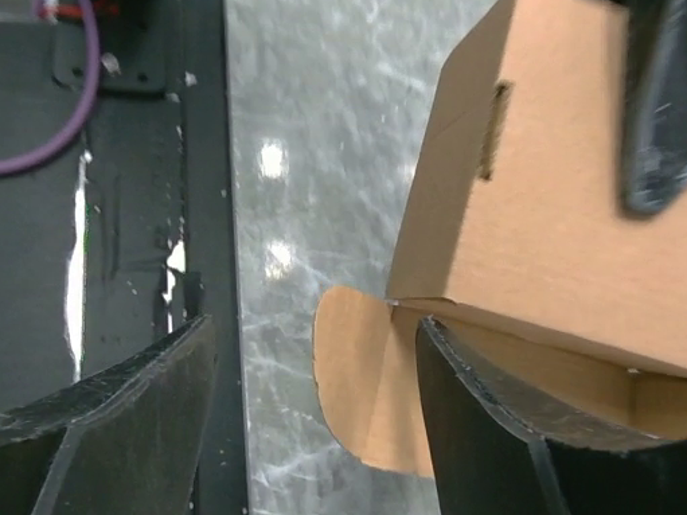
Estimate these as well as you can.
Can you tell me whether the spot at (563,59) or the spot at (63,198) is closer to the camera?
the spot at (563,59)
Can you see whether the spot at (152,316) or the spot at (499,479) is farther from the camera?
the spot at (152,316)
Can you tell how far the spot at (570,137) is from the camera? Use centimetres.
15.4 centimeters
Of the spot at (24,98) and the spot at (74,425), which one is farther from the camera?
the spot at (24,98)
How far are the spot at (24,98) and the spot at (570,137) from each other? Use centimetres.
32.5 centimeters
